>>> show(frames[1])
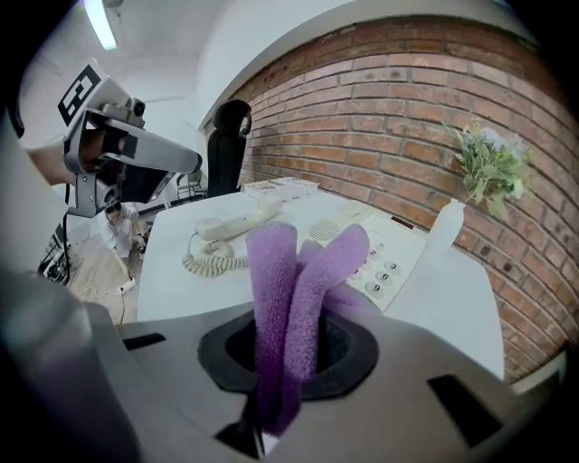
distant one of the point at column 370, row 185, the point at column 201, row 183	the point at column 201, row 183
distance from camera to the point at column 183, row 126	181 centimeters
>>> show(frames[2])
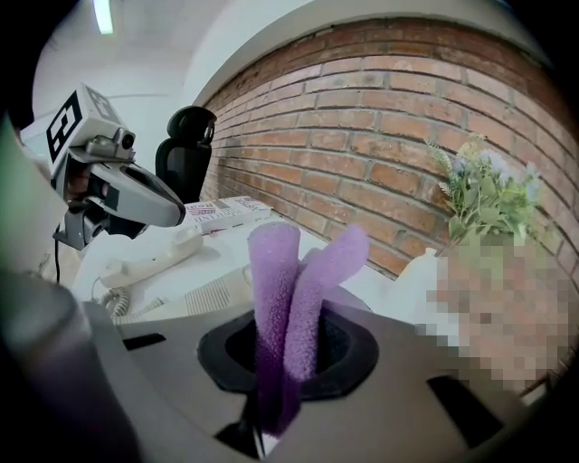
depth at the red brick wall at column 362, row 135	26 centimeters
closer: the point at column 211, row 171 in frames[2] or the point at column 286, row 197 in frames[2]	the point at column 286, row 197 in frames[2]
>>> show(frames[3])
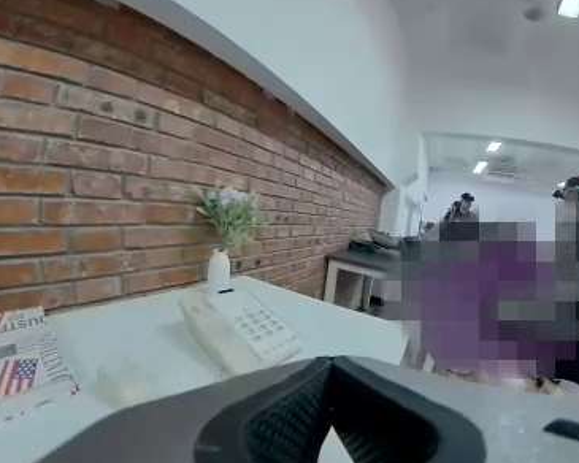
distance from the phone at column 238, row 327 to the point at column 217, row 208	39 centimeters
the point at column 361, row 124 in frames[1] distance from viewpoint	35 centimeters
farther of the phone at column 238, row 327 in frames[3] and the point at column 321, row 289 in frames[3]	the point at column 321, row 289 in frames[3]
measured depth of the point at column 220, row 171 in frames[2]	83 centimeters
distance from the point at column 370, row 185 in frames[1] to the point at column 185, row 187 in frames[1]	314 centimeters
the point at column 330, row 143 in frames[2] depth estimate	32 centimeters
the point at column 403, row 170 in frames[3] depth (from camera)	246 centimeters
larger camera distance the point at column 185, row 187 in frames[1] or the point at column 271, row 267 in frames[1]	the point at column 185, row 187 in frames[1]
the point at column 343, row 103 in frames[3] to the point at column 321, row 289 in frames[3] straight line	111 centimeters
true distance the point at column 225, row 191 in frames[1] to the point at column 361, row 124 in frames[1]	69 centimeters
